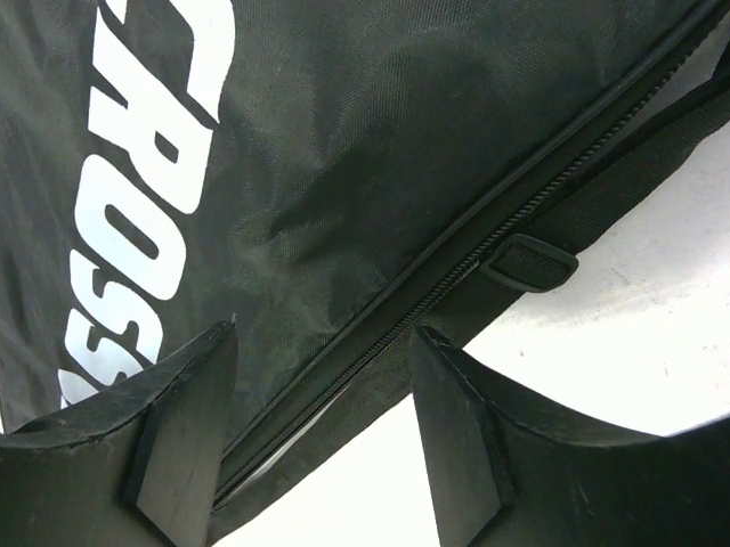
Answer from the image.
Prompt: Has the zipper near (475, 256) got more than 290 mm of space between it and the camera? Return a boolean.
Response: false

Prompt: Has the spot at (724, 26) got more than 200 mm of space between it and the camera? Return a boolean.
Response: false

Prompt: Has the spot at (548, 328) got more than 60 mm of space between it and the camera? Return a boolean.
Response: true

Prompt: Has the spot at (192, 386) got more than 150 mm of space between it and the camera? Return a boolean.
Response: false

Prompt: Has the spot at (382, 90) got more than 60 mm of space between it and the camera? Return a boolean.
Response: true

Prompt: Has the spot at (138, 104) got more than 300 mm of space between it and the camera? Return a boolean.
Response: false

